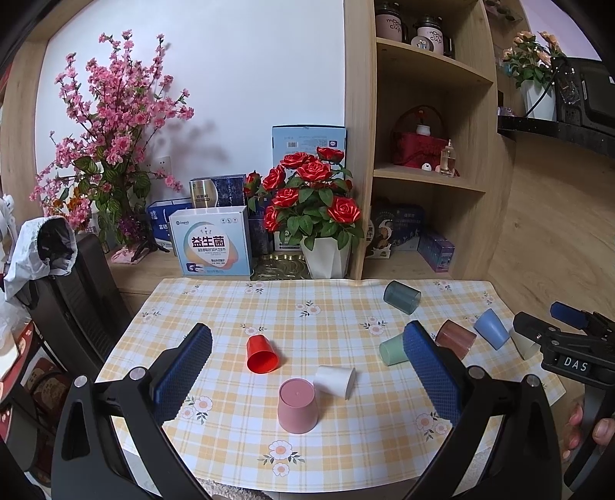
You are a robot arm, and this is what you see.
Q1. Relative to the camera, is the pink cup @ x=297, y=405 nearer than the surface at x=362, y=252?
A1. yes

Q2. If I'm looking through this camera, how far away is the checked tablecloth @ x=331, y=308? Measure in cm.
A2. approx. 63.9 centimetres

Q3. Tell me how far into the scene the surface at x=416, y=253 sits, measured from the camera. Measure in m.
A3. approx. 0.976 metres

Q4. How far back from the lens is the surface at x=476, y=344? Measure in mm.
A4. approx. 480 millimetres

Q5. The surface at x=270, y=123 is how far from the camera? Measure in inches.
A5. approx. 32.9 inches

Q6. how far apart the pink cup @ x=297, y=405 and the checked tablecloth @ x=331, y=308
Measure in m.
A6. approx. 0.364 metres

